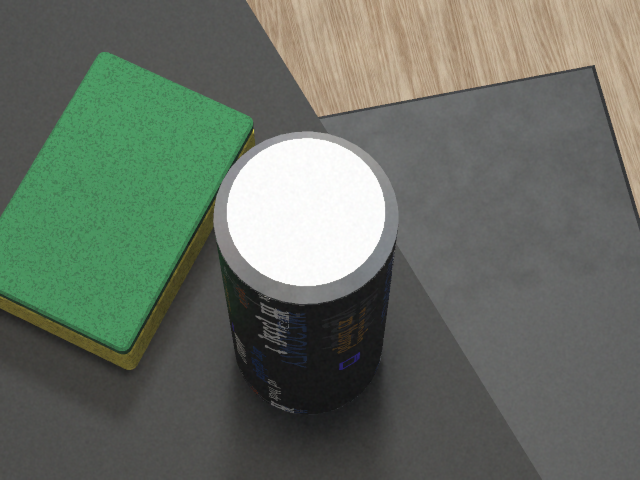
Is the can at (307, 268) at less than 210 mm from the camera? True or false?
false
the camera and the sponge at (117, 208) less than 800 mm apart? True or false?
true
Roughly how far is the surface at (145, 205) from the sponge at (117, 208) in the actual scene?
10 mm
